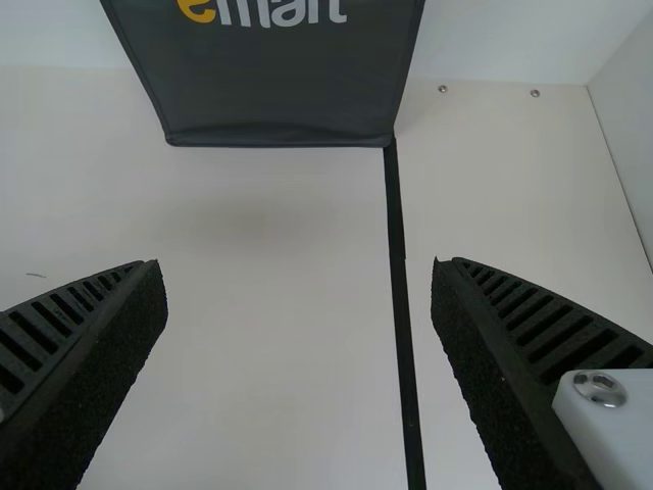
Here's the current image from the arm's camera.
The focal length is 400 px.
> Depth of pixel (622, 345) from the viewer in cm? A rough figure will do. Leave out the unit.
7
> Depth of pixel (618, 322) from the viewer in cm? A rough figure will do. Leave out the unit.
45
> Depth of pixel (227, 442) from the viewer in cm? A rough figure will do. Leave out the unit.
38
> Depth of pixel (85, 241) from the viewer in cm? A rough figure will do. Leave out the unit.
46
